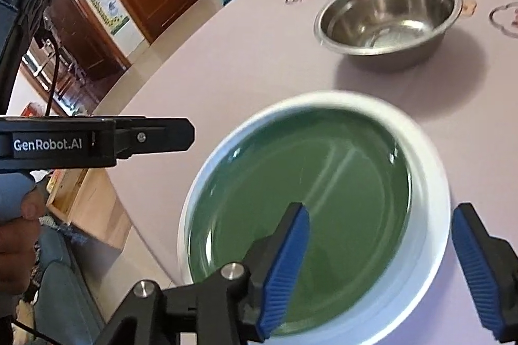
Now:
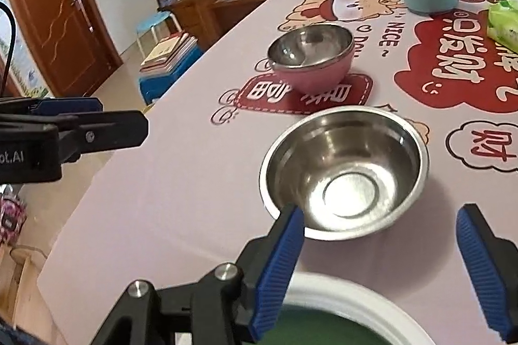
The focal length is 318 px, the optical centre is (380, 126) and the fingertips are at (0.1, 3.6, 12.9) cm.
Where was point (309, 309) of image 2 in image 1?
[340, 110]
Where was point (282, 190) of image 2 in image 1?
[335, 31]
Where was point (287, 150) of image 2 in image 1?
[346, 3]
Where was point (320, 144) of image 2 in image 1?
[374, 4]
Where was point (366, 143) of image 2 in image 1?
[413, 5]
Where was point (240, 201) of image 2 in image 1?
[301, 51]
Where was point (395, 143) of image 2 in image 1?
[433, 0]
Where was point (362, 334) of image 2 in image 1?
[380, 138]
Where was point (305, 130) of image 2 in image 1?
out of view
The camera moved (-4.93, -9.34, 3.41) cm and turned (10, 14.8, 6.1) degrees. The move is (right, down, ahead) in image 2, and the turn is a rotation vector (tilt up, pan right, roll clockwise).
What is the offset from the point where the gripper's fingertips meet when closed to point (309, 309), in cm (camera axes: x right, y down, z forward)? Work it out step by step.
Match in image 1: (340, 110)
Lens distortion: too large to triangulate
Estimated depth ≈ 19.3 cm
Right of the camera ≈ -5.0 cm
Down from the camera ≈ 12.9 cm
Offset = (right, down, depth) − fingertips = (-5.0, 12.9, 19.3) − (0.1, 3.6, 12.9) = (-5.1, 9.3, 6.4) cm
Would closing now pinch that exact spot? no
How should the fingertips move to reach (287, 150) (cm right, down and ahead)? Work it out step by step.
Match in image 1: (346, 3)
Lens distortion: too large to triangulate
Estimated depth ≈ 30.6 cm
Right of the camera ≈ -9.2 cm
Down from the camera ≈ 2.4 cm
Offset = (right, down, depth) − fingertips = (-9.2, 2.4, 30.6) − (0.1, 3.6, 12.9) = (-9.3, -1.2, 17.7) cm
Would closing now pinch that exact spot? no
